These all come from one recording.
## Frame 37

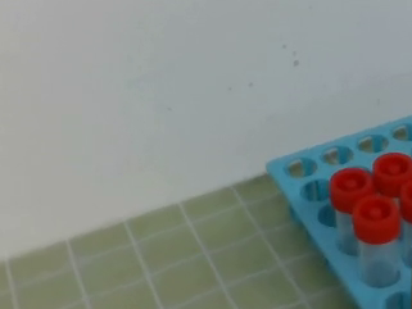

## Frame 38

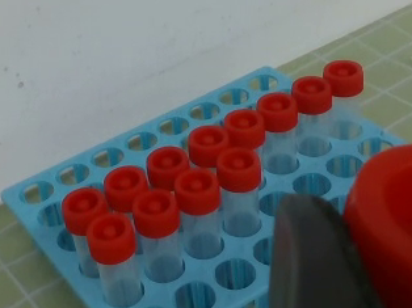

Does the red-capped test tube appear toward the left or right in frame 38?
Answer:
left
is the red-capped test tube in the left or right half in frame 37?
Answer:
right
